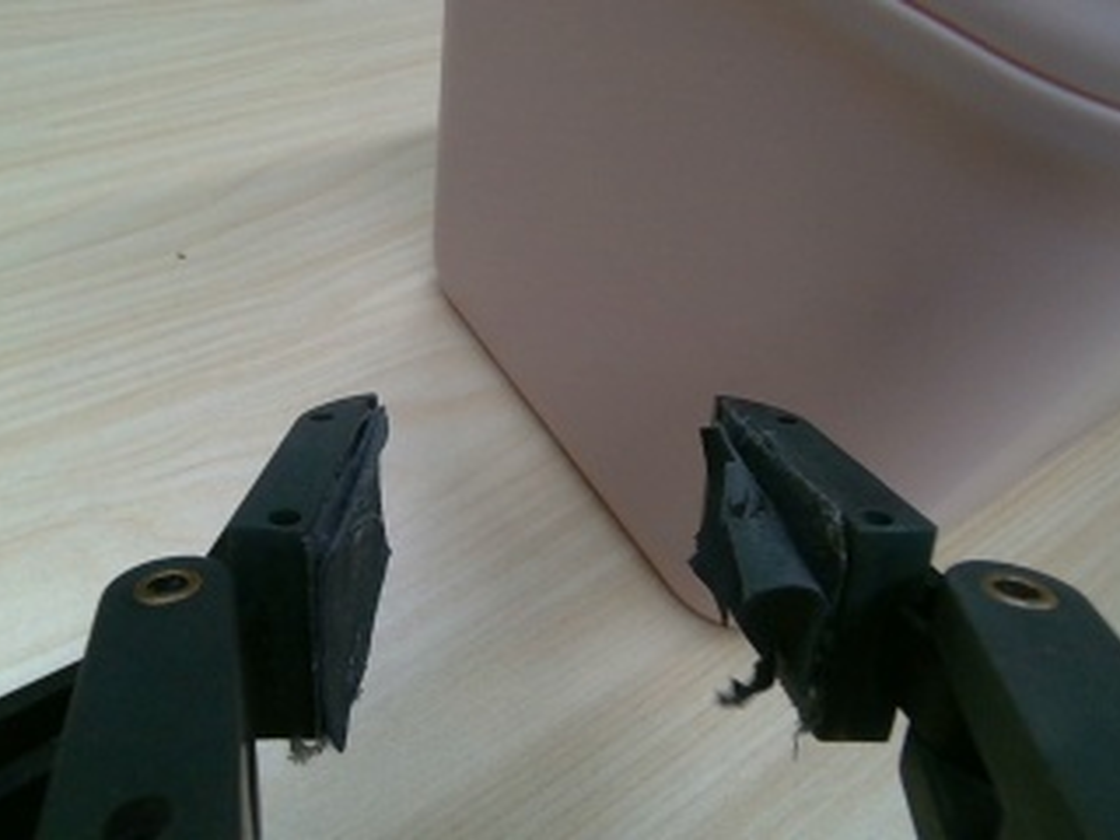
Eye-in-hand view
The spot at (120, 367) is 0 centimetres above the tabletop.
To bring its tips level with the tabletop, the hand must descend 7 centimetres.
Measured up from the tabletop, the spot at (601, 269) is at 5 centimetres.
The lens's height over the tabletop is 16 centimetres.
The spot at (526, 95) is 7 centimetres above the tabletop.
